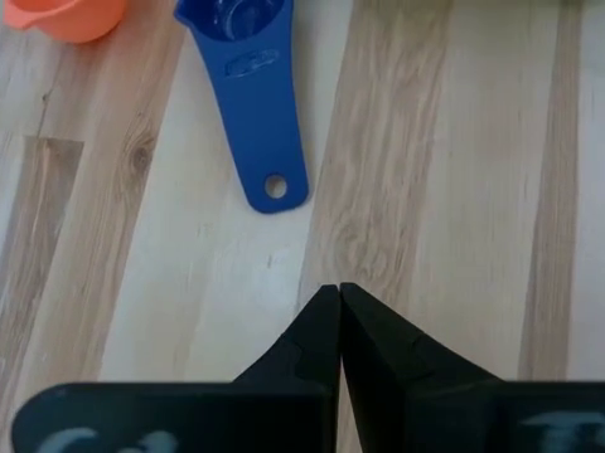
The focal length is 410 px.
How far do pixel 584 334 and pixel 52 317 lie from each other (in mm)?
237

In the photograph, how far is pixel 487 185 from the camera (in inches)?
6.61

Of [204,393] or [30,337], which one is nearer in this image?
[204,393]

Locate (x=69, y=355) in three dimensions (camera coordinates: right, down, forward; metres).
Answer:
(-0.114, 0.063, 0.196)

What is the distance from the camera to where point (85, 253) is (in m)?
0.205

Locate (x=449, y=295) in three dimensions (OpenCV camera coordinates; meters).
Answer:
(0.059, 0.027, 0.163)

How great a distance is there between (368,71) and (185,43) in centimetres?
9.9

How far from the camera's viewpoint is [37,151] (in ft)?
0.738

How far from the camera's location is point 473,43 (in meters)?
0.181

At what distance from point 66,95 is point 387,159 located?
0.183 metres

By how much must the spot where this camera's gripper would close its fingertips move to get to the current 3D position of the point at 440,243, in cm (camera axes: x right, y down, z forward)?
(4.7, -1.3, 5.8)

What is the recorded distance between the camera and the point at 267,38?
0.589ft

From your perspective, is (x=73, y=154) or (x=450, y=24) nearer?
(x=450, y=24)

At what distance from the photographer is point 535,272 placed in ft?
0.518

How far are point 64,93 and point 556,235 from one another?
25.5cm

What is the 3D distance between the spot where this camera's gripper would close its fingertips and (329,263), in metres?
0.067

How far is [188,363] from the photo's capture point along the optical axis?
182mm

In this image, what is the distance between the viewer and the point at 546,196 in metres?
0.162

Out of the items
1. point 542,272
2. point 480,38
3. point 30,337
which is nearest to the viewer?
point 542,272

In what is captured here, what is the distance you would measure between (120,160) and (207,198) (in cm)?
5.6

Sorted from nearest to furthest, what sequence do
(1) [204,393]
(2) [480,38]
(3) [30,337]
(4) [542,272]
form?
(1) [204,393] → (4) [542,272] → (2) [480,38] → (3) [30,337]

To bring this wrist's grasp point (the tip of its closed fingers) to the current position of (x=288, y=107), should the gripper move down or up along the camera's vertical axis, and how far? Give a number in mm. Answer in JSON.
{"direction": "up", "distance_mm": 72}

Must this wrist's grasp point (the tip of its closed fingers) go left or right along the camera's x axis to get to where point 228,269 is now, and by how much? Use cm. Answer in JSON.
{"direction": "left", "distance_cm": 4.3}

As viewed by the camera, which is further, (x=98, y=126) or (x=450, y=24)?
(x=98, y=126)

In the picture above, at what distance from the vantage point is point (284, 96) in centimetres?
17.6

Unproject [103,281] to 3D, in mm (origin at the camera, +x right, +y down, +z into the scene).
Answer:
(-98, 27, 200)
